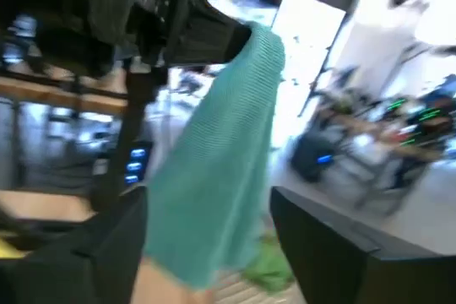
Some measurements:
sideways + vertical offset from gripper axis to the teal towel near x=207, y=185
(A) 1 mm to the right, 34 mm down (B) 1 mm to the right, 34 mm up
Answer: (A) 1 mm to the right, 34 mm down
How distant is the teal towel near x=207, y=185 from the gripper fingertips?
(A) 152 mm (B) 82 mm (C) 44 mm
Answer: (B) 82 mm
